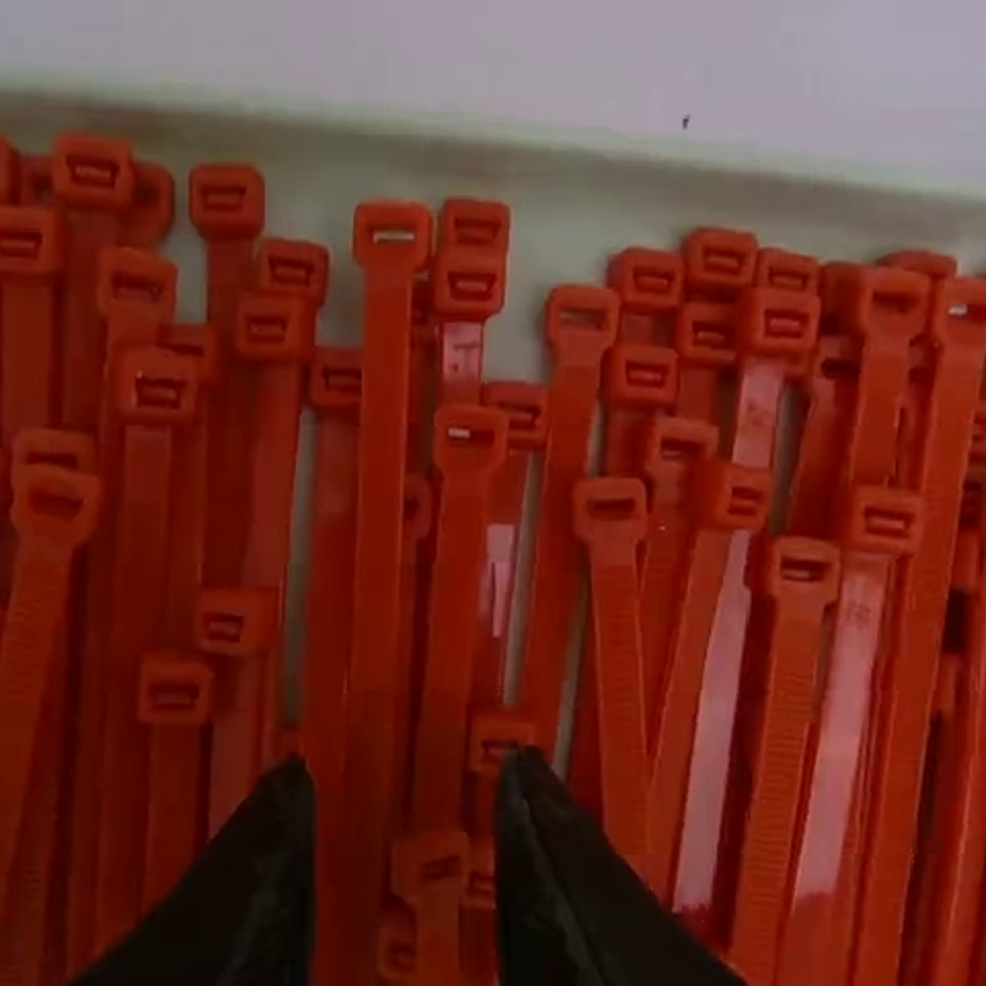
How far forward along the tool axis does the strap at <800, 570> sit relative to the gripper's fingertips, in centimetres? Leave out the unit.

2.2

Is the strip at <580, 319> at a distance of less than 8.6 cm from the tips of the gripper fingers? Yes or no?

yes

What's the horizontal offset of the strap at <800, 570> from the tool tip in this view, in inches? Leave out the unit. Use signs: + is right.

2.1

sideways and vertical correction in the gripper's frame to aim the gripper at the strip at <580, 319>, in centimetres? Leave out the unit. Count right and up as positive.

[2.4, 4.7]

